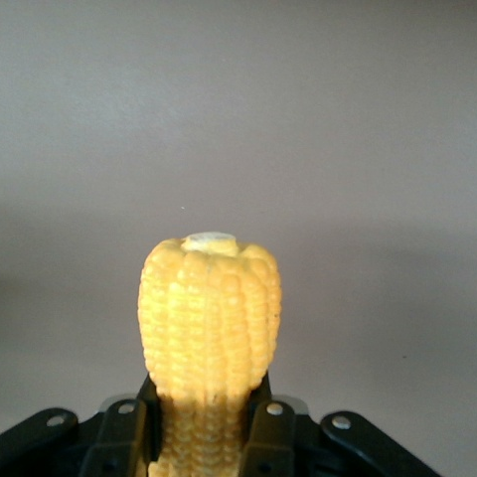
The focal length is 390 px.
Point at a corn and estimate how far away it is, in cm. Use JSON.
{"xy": [210, 295], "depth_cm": 11.9}
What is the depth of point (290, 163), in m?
0.373
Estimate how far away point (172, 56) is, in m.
0.366
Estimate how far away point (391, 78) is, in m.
0.348
